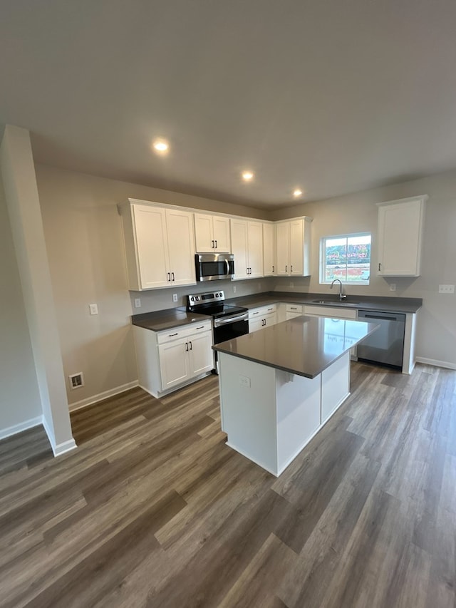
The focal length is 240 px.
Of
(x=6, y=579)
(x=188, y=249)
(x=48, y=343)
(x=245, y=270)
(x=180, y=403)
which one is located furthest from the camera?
(x=245, y=270)

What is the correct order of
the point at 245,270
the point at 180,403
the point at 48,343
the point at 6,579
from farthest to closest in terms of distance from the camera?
1. the point at 245,270
2. the point at 180,403
3. the point at 48,343
4. the point at 6,579

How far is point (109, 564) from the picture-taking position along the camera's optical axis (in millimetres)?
1404

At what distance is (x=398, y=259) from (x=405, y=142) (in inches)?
67.4

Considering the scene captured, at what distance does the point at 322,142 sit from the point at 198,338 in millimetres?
2676

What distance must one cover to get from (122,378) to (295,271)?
357cm

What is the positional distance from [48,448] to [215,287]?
3055mm

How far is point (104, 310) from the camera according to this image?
10.3 ft

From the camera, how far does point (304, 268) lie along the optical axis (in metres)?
4.78

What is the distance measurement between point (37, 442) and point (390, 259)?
502cm

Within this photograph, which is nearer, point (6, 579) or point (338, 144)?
point (6, 579)

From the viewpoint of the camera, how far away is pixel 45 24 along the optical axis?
1.17m

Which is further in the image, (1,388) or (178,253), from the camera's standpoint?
(178,253)

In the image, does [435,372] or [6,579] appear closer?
[6,579]

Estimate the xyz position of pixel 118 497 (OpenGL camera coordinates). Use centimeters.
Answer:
(-82, -144, -183)

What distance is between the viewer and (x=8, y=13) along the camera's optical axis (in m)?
1.10

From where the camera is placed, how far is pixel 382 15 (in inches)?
46.0

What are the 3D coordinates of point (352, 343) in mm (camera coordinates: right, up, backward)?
(1044, -329, -2057)

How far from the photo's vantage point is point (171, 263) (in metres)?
3.40

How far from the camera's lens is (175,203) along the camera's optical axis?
3811 millimetres

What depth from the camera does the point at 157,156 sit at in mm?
2545

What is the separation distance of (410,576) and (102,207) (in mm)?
4083

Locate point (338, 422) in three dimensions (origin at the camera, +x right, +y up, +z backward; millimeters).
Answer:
(1144, -1222, -2529)
